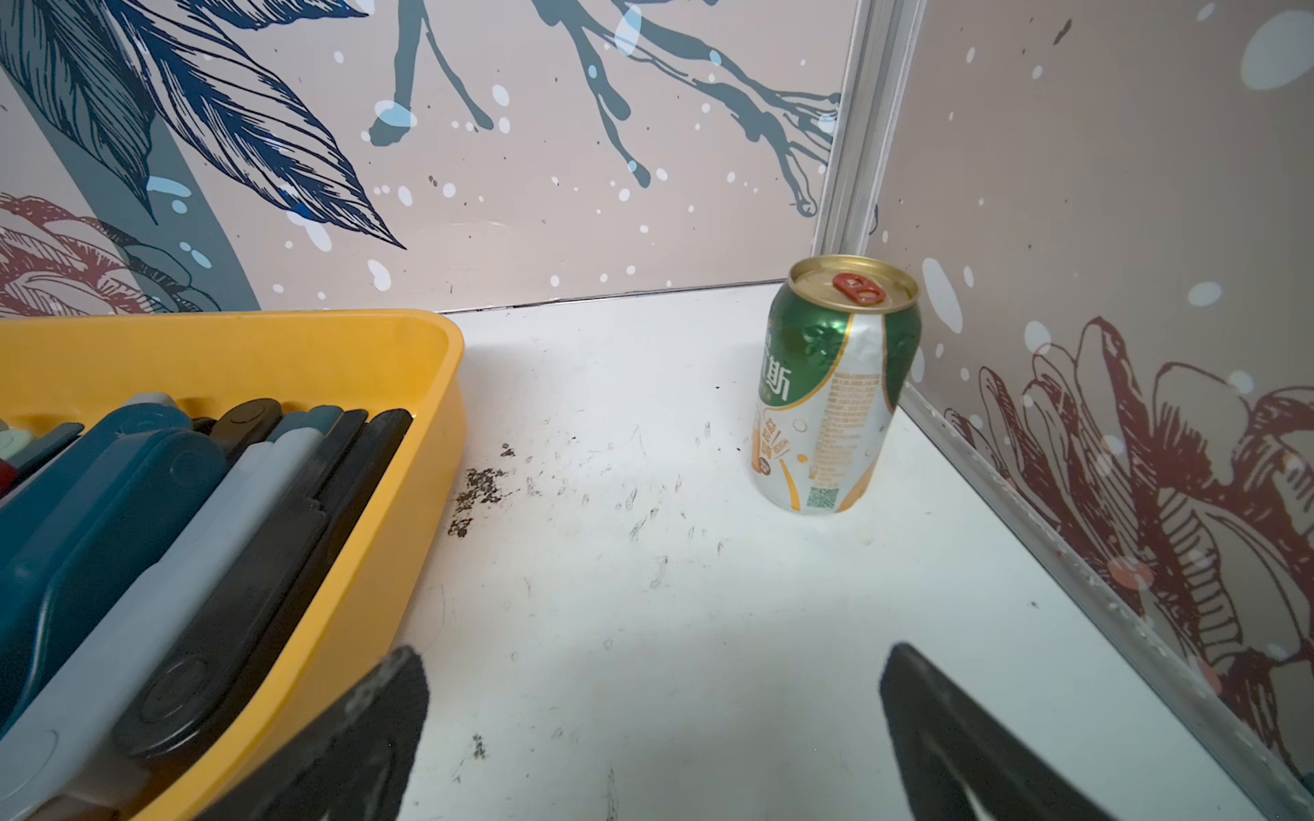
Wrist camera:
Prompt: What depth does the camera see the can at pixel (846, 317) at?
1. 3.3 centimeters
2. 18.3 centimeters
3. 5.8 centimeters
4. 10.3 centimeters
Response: 2

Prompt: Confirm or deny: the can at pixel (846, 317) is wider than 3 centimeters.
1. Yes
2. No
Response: 1

